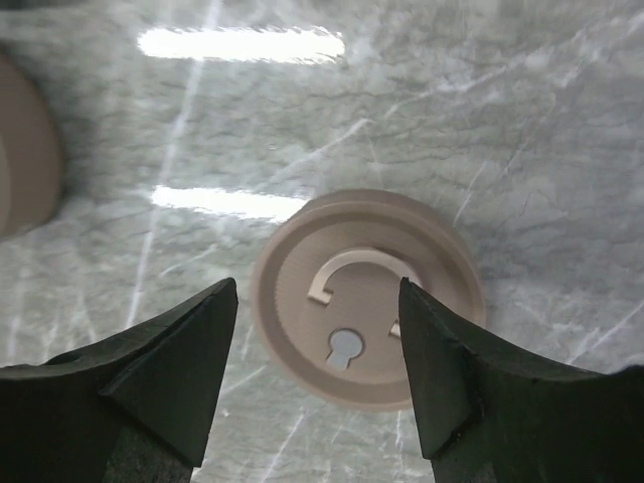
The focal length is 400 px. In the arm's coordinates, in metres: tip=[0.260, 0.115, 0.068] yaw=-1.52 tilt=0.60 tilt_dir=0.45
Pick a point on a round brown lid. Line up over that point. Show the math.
Round brown lid: at (329, 271)
Where the gripper would land: (338, 255)
Offset right in the image ≈ -0.004 m
Offset up in the image ≈ -0.008 m
Image right, in the arm's axes = (cos(yaw), sin(yaw)) = (cos(-1.52), sin(-1.52)) = (0.051, -0.999)
Image up, in the arm's axes = (-sin(yaw), cos(yaw)) = (0.999, 0.051)
Move = offset right × image right + offset up × image up = -0.004 × (0.051, -0.999) + (-0.008) × (0.999, 0.051) = (-0.008, 0.004) m
Goal = tip + move = (0.260, 0.115) + (-0.008, 0.004) = (0.252, 0.119) m
Distance to move = √((-0.008)² + 0.004²) = 0.009 m
Lined up already (within 0.02 m)? 0.009 < 0.02, so yes
